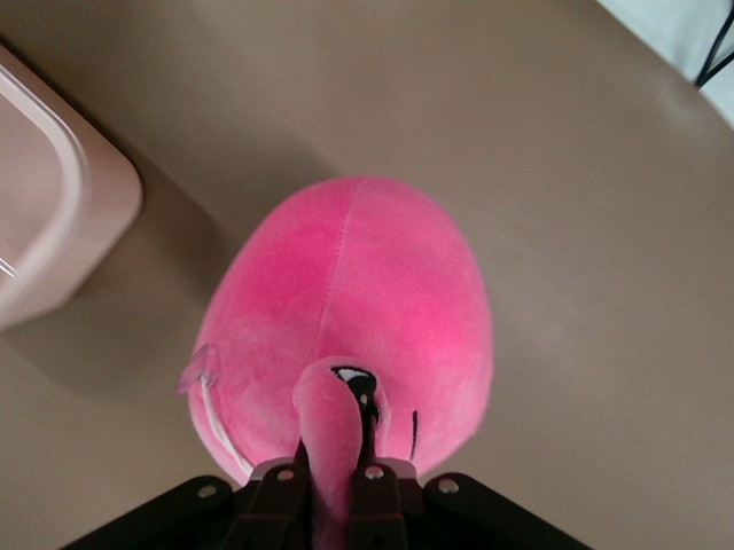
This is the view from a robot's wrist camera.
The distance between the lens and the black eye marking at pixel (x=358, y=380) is 0.162 m.
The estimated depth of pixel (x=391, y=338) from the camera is 0.195 m.
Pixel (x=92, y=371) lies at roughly 0.480 m from the camera.
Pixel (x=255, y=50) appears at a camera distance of 0.437 m.
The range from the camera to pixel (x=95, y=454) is 0.491 m.
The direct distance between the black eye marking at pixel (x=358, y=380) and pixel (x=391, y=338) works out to 0.037 m.
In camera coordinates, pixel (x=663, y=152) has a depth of 0.441 m.
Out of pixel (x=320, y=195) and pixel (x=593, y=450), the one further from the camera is pixel (x=593, y=450).
